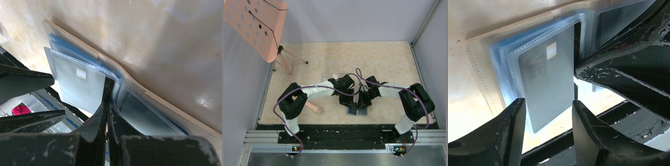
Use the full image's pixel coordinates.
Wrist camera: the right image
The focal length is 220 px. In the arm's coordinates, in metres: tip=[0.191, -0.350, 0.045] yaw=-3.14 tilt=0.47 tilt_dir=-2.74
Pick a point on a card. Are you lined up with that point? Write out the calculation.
Card: pixel (547, 83)
Spot straight below the gripper: (535, 87)
Offset right in the image ≈ 0.010 m
Offset up in the image ≈ -0.001 m
Image right, in the arm's axes = (cos(yaw), sin(yaw)) = (cos(-3.14), sin(-3.14)) = (-1.000, -0.002)
Image up, in the arm's axes = (-sin(yaw), cos(yaw)) = (0.002, -1.000)
Move = offset right × image right + offset up × image up = 0.010 × (-1.000, -0.002) + (-0.001) × (0.002, -1.000) = (-0.010, 0.001) m
Goal = tip + move = (0.191, -0.350) + (-0.010, 0.001) = (0.181, -0.349) m
Distance to move = √((-0.010)² + 0.001²) = 0.010 m
Lined up (within 0.02 m)? 0.010 < 0.02, so yes
